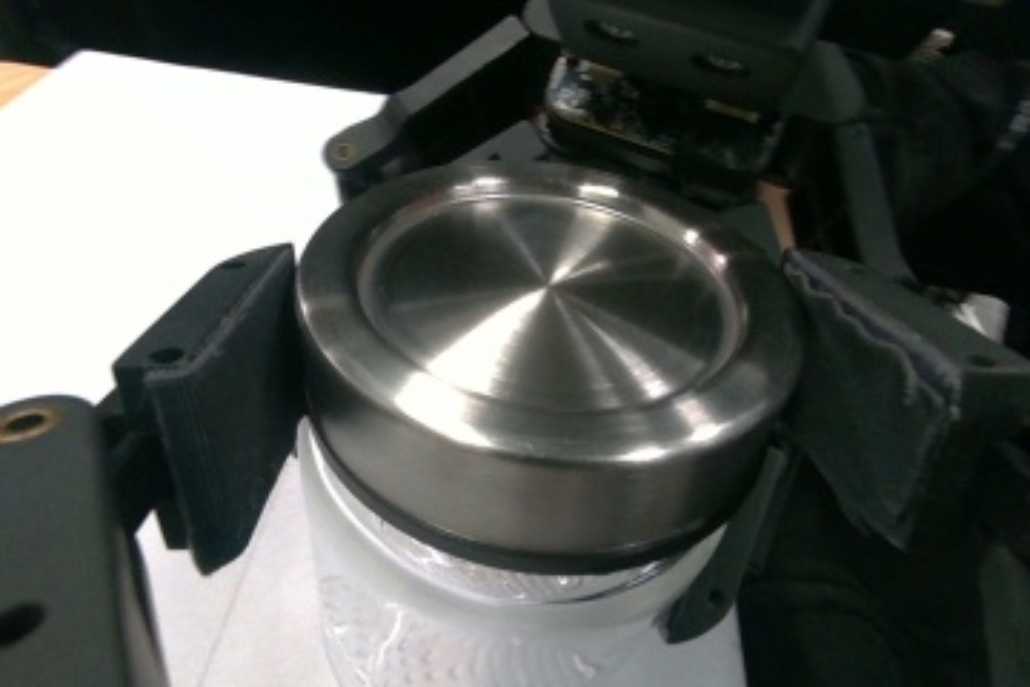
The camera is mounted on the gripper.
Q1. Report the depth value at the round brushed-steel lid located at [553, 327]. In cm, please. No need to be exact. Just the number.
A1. 8

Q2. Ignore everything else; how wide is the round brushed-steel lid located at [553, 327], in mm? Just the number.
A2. 61

